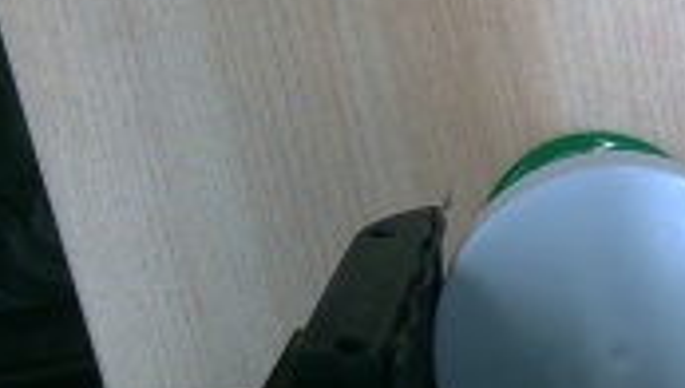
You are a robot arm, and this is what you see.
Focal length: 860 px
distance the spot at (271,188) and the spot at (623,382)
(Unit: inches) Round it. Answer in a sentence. The spot at (271,188) and the spot at (623,382) are 3 in apart.
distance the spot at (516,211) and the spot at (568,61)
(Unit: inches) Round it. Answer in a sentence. The spot at (516,211) and the spot at (568,61) are 2 in apart.
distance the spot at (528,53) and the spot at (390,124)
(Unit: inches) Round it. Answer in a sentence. The spot at (528,53) and the spot at (390,124) are 1 in apart.
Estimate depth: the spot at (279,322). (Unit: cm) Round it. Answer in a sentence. The depth of the spot at (279,322) is 15 cm.
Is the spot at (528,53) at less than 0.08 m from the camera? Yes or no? no
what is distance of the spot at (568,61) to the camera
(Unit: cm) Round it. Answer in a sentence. The spot at (568,61) has a depth from the camera of 13 cm.
